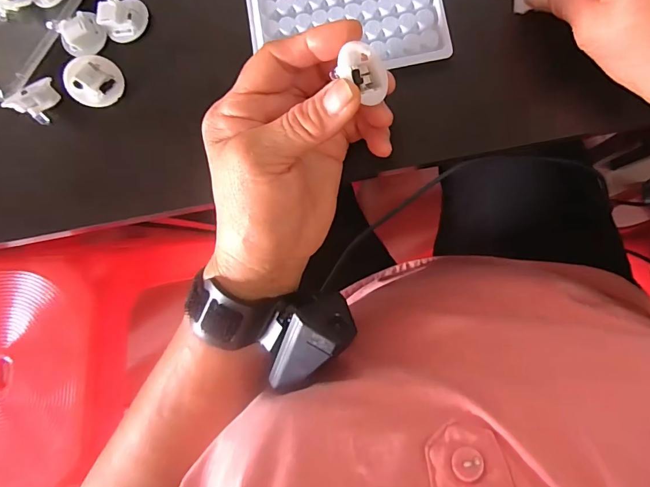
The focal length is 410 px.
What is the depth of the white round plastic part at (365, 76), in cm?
21.8
